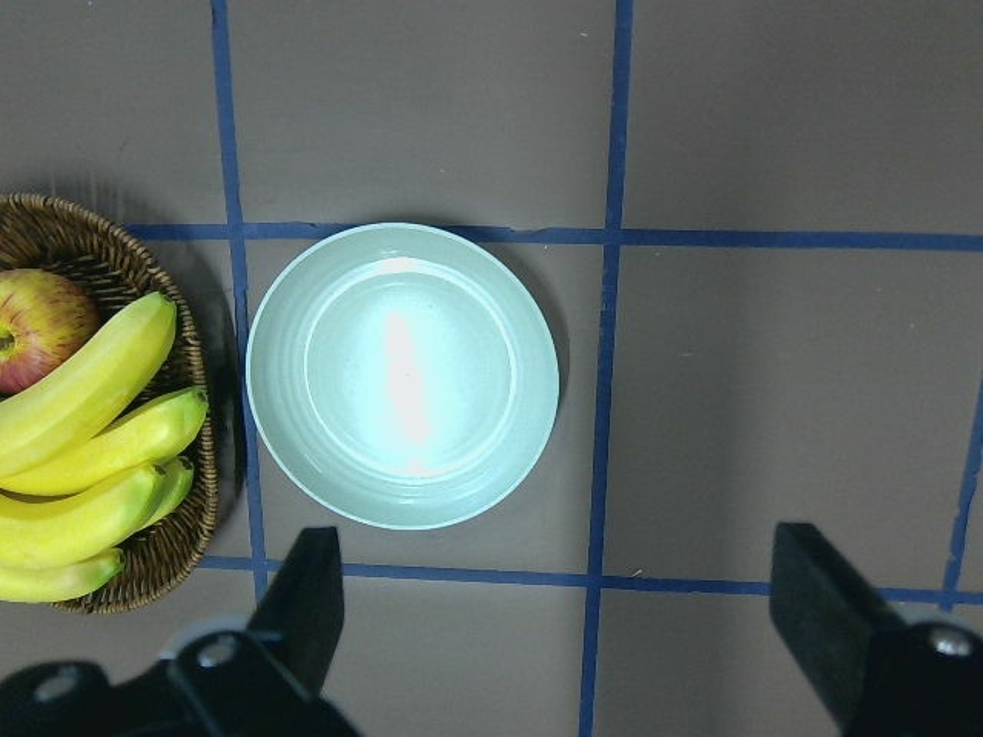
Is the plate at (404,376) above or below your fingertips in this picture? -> above
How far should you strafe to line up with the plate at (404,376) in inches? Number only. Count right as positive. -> -3.2
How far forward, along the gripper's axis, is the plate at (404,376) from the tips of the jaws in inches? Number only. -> 12.0
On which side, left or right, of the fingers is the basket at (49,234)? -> left
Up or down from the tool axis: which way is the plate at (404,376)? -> down
